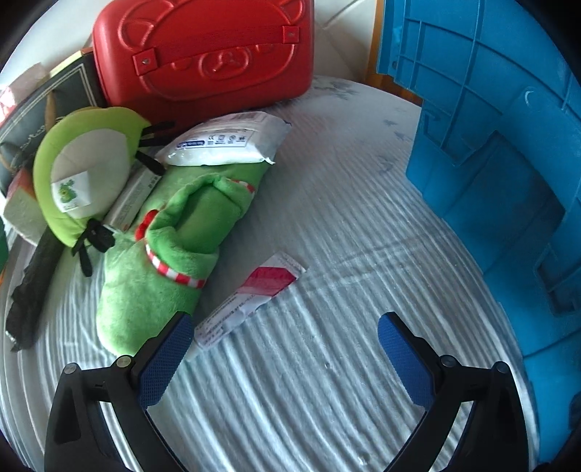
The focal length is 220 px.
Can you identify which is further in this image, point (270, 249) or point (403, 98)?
point (403, 98)

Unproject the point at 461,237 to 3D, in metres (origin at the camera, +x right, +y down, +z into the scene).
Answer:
(0.167, -0.010, 0.165)

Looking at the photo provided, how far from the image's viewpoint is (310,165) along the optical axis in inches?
8.49

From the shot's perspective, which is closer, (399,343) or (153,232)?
(399,343)

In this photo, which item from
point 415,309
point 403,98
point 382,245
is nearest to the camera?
point 415,309

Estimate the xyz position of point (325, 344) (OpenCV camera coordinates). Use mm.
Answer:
(24, 59, 126)

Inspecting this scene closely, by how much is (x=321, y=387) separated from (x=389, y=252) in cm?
11.1

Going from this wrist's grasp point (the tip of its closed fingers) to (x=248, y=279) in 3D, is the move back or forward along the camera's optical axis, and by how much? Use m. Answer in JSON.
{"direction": "forward", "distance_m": 0.019}

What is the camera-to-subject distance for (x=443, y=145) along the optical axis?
0.110 metres

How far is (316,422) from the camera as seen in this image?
0.099m

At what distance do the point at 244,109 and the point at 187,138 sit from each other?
144mm

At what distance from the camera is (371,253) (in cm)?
16.1

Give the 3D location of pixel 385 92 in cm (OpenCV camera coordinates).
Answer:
(23.4, -36.6, 39.4)

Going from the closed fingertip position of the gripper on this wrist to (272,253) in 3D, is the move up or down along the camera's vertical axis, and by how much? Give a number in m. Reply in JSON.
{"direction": "up", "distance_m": 0.032}

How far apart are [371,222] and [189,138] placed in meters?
0.175

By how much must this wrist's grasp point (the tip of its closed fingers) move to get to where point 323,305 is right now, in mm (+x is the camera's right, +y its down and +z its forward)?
(23, 1, 10)

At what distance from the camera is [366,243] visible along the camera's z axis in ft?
0.544

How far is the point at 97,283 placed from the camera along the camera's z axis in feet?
0.463

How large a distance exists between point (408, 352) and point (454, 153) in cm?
12.4

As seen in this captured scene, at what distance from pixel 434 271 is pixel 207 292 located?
0.174 m

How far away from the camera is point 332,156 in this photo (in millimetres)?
226

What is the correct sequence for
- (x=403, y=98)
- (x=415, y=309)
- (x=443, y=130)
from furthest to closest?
(x=403, y=98) → (x=415, y=309) → (x=443, y=130)

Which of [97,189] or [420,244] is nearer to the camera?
[97,189]

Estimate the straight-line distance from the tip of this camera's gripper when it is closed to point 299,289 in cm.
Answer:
2.0

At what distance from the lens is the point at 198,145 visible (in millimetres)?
163

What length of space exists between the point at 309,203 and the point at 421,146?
4.78 inches

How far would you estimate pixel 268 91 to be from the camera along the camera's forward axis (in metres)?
0.257
